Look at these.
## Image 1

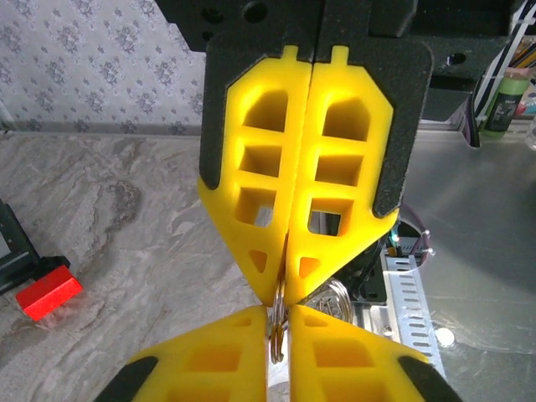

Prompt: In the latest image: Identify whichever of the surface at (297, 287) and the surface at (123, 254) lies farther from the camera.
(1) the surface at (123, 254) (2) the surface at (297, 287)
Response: 1

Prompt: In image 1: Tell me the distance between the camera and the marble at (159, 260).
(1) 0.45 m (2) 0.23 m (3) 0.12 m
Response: 1

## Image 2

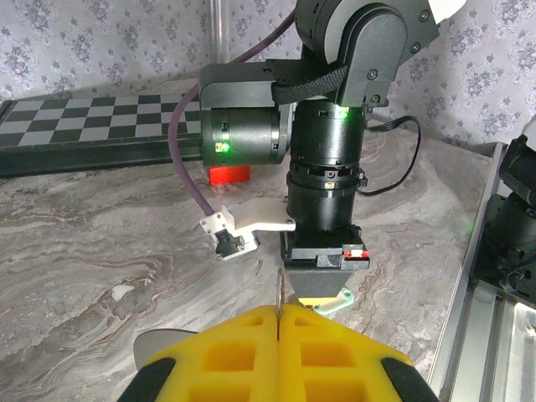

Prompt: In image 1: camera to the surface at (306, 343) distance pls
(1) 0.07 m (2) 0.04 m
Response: 1

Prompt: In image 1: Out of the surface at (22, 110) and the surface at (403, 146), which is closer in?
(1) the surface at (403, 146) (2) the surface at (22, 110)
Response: 1

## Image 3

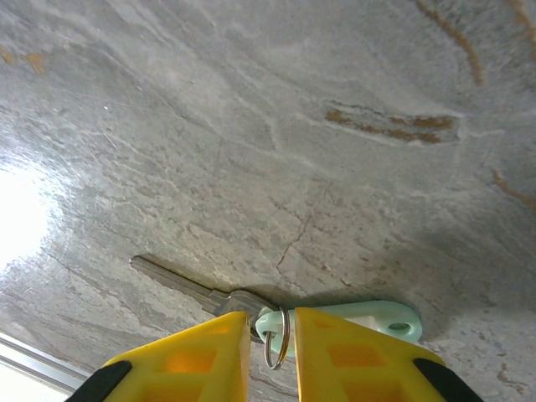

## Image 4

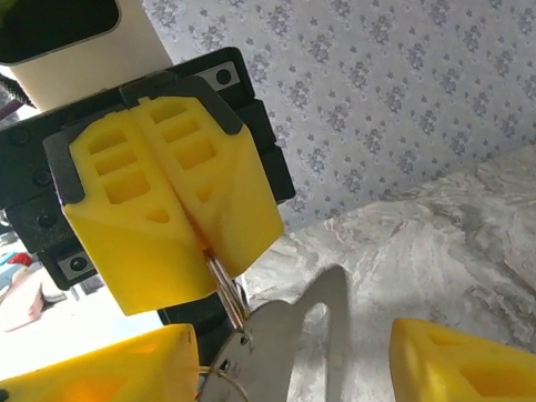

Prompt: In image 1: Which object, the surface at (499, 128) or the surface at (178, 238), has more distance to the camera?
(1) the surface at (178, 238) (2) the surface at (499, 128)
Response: 2

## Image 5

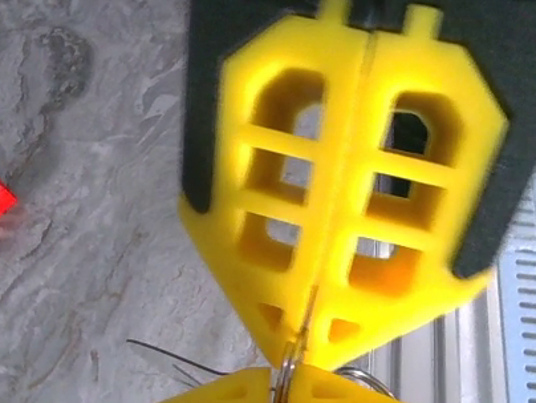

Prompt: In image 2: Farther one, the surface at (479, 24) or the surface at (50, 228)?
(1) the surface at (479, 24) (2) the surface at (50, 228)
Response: 1

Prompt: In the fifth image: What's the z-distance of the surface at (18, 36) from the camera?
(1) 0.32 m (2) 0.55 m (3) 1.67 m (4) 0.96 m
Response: 2

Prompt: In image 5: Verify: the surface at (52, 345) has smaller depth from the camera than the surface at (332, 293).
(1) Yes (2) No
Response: 2

